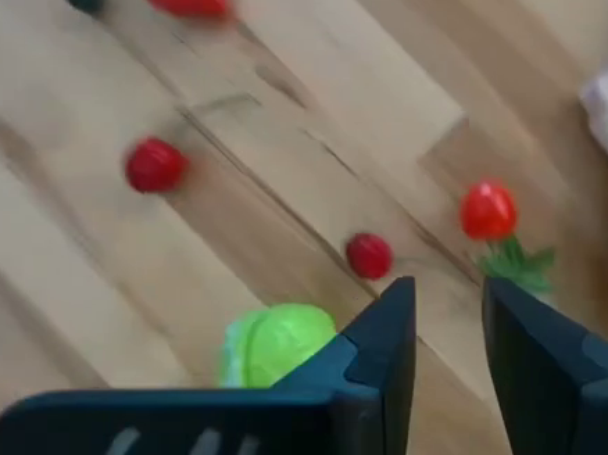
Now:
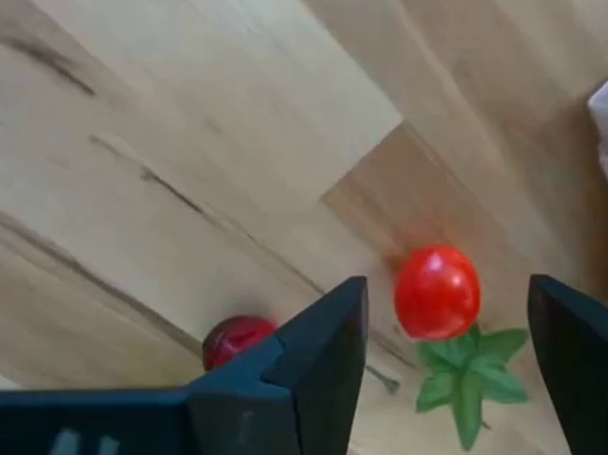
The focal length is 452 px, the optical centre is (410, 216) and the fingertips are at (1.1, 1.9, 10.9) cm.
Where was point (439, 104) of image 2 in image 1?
[485, 103]
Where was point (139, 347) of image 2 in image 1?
[304, 255]
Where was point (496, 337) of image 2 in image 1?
[534, 260]
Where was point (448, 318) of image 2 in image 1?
[495, 227]
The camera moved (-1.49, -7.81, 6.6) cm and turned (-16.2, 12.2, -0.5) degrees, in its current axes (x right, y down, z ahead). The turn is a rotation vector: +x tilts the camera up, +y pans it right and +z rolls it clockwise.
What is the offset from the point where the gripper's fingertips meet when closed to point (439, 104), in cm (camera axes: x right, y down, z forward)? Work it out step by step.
In image 1: (485, 103)
Lens distortion: small
With the camera's turn undone = (485, 103) rotated by (16.2, -12.2, 0.5) degrees = (392, -45)
Disparity in y = -45 - 104 = -149 px
Pixels from centre = -45 - 216 = -261 px
Depth = (focal length * move down - pixels from centre * move ahead) / disparity = (452 * (-7.81) - (-261) * 6.6) / (-149) = (-3530.12 - (-1722.6)) / (-149) = -1807.52 / (-149) = 12.1 cm
Right of the camera = (x - centre x) * depth / focal length = (439 - 410) * 12.1 / 452 = 0.8 cm
Down from the camera = (y - centre y) * depth / focal length = (104 - 216) * 12.1 / 452 = -3.0 cm
From the fingertips = (right, down, depth) - fingertips = (0.8, -3.0, 12.1) - (1.1, 1.9, 10.9) = (-0.3, -4.9, 1.2) cm
Between the fingers? no
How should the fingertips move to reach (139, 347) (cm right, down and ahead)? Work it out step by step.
In image 1: (304, 255)
Lens distortion: small
With the camera's turn undone = (304, 255) rotated by (16.2, -12.2, 0.5) degrees = (192, 122)
Disparity in y = 122 - 347 = -225 px
Pixels from centre = 122 - 216 = -94 px
Depth = (focal length * move down - pixels from centre * move ahead) / disparity = (452 * (-7.81) - (-94) * 6.6) / (-225) = (-3530.12 - (-620.4)) / (-225) = -2909.72 / (-225) = 12.9 cm
Right of the camera = (x - centre x) * depth / focal length = (139 - 410) * 12.9 / 452 = -7.7 cm
Down from the camera = (y - centre y) * depth / focal length = (347 - 216) * 12.9 / 452 = 3.7 cm
From the fingertips = (right, down, depth) - fingertips = (-7.7, 3.7, 12.9) - (1.1, 1.9, 10.9) = (-8.8, 1.8, 2.0) cm
Between the fingers? no
